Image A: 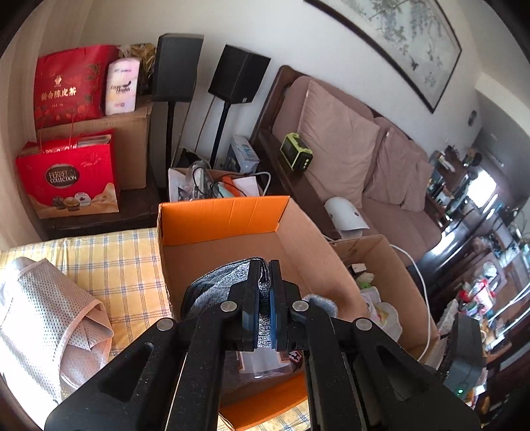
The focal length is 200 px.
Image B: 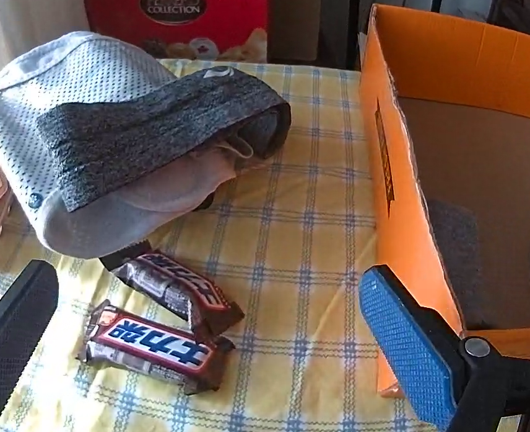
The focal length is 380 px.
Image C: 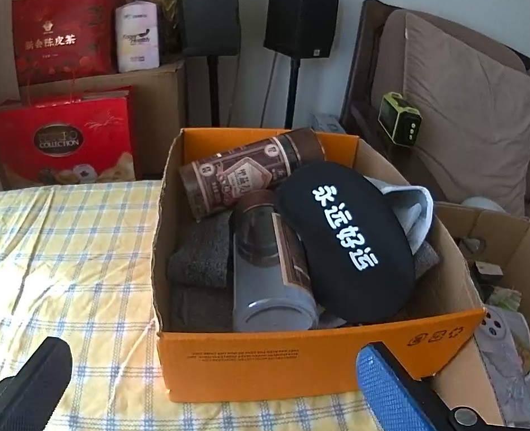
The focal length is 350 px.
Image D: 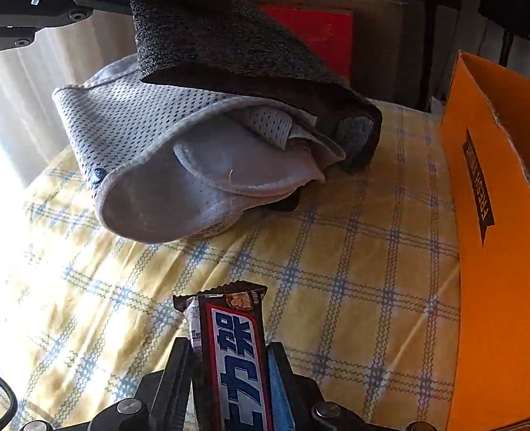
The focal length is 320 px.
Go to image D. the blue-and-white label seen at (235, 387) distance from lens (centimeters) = 9.2
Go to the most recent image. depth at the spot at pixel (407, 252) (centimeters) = 18.3
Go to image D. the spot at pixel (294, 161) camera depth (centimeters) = 16.9
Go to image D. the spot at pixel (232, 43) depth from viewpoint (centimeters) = 10.2
